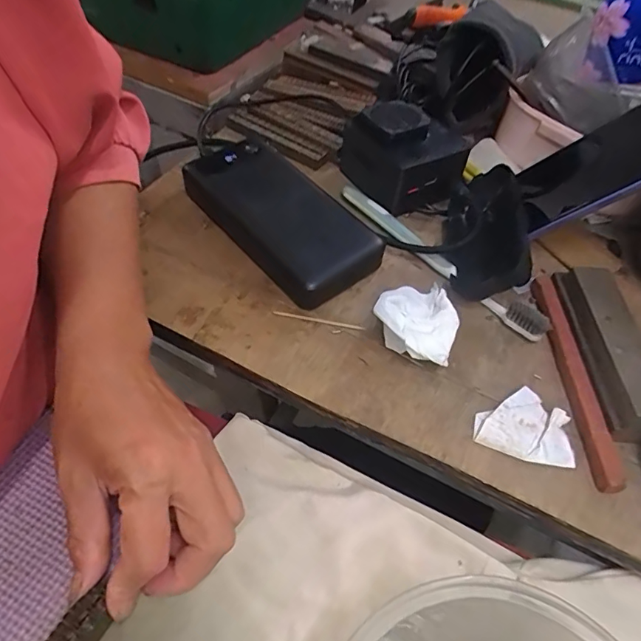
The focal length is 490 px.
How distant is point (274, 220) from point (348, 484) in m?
0.180

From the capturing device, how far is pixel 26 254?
0.217 m

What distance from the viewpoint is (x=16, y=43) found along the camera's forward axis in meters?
0.212

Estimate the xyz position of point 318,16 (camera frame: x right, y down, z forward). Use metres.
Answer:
(-0.002, -0.354, 0.573)

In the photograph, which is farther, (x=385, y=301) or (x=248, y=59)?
(x=248, y=59)

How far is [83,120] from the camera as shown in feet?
0.833

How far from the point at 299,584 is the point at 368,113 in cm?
31.7

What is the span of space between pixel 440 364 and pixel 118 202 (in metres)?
0.219

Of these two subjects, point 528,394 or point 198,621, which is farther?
point 528,394

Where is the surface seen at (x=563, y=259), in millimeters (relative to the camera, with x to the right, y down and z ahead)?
(184, -46, 372)

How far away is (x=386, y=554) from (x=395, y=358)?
0.362 ft

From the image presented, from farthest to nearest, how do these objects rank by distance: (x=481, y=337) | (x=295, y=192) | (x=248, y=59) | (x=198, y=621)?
(x=248, y=59) → (x=295, y=192) → (x=481, y=337) → (x=198, y=621)

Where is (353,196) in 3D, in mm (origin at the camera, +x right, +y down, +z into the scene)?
(26, -97, 386)

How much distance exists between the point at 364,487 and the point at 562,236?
25.7 centimetres

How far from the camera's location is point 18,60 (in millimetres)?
215

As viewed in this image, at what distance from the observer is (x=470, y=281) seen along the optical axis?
0.327 metres

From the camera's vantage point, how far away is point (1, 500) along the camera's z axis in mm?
261

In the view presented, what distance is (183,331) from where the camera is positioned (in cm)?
30.8

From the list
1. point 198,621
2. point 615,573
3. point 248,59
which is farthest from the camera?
point 248,59

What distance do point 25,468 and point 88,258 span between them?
0.122m

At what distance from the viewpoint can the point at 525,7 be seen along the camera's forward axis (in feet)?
2.290

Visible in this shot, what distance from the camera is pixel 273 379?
0.948 feet

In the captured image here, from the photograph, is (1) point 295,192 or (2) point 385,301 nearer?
(2) point 385,301
